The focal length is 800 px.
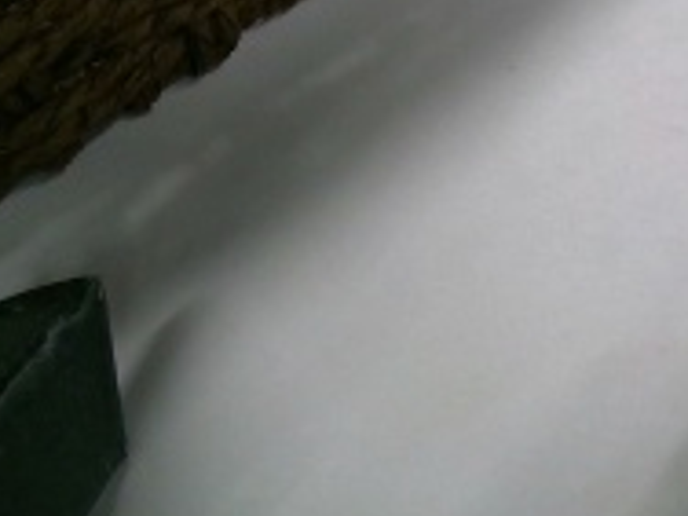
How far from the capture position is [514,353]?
0.322 feet

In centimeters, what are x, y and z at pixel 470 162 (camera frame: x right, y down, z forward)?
(1.8, -1.3, 11.1)

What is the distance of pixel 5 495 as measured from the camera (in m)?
0.068

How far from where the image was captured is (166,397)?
10.0 cm

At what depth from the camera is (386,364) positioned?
99 mm

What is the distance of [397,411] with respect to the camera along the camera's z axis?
0.096 metres

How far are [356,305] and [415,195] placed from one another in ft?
0.059

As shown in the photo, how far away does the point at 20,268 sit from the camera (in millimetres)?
109

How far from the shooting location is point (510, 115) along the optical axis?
114 mm

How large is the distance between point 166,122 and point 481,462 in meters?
0.065

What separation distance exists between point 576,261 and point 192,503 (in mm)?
56

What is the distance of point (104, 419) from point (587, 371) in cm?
5.6

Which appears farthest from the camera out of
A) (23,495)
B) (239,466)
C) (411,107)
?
(411,107)

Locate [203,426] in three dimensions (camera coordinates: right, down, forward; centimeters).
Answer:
(-1.7, 2.0, 9.8)

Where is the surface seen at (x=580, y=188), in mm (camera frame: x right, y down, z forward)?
(33, -10, 108)

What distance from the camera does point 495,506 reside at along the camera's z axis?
9.1 cm

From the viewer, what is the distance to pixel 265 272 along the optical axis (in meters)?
0.106

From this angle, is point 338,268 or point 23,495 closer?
point 23,495

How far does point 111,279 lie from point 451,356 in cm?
4.5

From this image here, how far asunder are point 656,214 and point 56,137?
0.262 ft

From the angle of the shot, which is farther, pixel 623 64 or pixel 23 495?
pixel 623 64

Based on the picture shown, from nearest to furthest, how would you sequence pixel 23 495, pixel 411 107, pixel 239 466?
pixel 23 495, pixel 239 466, pixel 411 107

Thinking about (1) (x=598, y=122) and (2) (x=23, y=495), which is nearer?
(2) (x=23, y=495)
